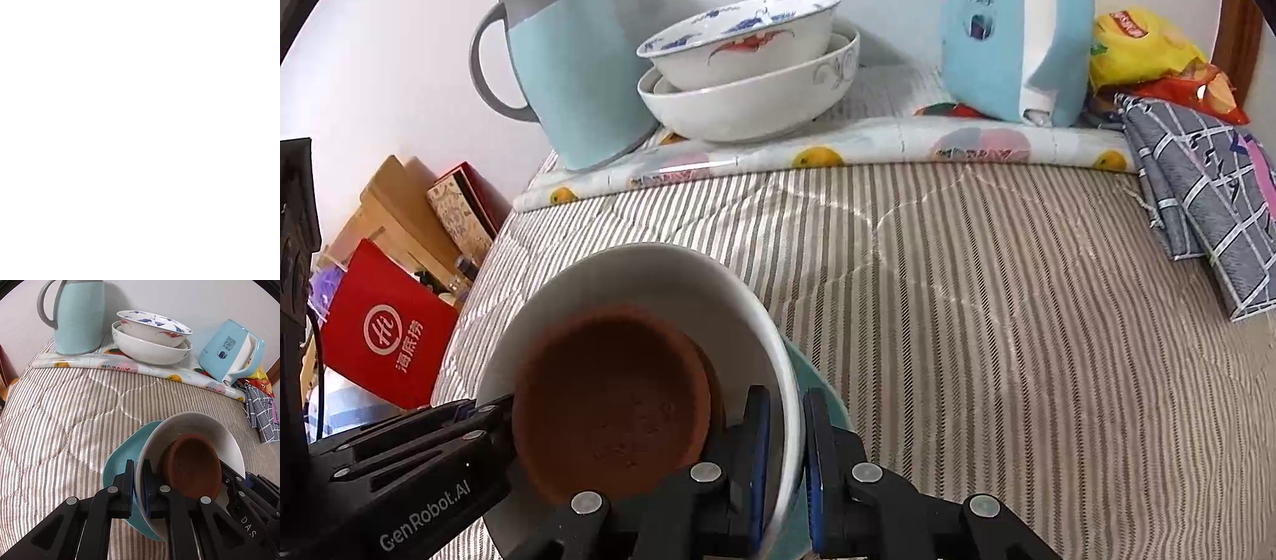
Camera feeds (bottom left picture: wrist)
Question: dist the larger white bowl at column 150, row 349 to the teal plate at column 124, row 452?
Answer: Just about 0.187 metres.

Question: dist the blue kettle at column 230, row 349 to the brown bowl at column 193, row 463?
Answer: Just about 0.335 metres.

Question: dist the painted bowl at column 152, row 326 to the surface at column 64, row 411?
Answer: Just about 0.213 metres.

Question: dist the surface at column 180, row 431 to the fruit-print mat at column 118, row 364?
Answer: Just about 0.195 metres.

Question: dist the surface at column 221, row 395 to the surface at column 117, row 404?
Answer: Just about 0.295 metres.

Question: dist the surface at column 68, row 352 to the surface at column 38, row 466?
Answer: Just about 0.254 metres.

